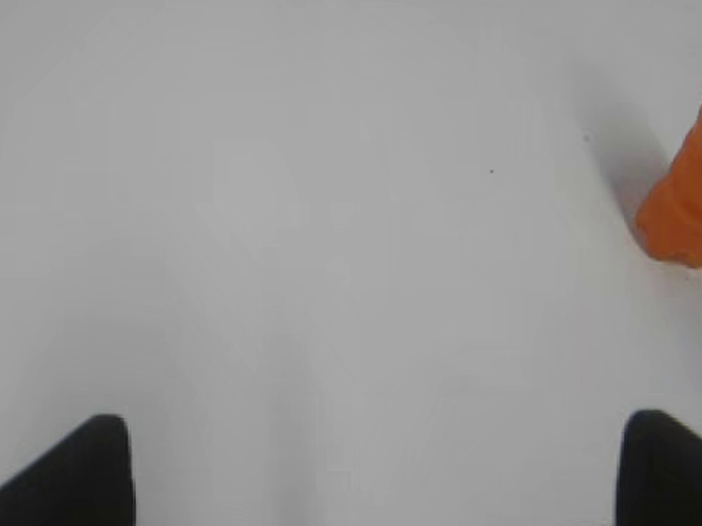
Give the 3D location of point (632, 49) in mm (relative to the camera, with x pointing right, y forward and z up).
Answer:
(251, 666, 190)

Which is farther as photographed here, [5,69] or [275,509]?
[5,69]

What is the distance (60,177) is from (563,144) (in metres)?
0.363

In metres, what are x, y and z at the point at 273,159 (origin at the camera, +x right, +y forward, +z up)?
(-0.054, 0.529, 0.073)

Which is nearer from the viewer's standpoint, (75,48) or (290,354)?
(290,354)

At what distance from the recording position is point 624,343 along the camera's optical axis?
0.453m

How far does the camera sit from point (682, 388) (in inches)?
17.17

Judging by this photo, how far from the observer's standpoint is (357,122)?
1.850 ft

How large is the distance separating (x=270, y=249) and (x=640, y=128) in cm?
31.9

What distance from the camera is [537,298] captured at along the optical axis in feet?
1.541

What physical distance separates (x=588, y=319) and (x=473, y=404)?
0.101 metres

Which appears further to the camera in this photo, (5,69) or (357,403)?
(5,69)

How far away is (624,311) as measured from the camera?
0.470 metres

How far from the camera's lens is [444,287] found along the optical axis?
18.46 inches

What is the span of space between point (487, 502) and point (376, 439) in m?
0.064

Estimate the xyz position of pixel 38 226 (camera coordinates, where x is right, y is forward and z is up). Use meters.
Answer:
(-0.193, 0.469, 0.023)

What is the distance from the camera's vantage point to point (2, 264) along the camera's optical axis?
0.448 meters

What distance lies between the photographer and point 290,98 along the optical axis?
57.5 cm

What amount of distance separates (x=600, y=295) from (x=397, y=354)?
0.142 metres

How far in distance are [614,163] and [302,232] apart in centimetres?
24.7

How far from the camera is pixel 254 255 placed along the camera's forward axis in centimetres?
47.0
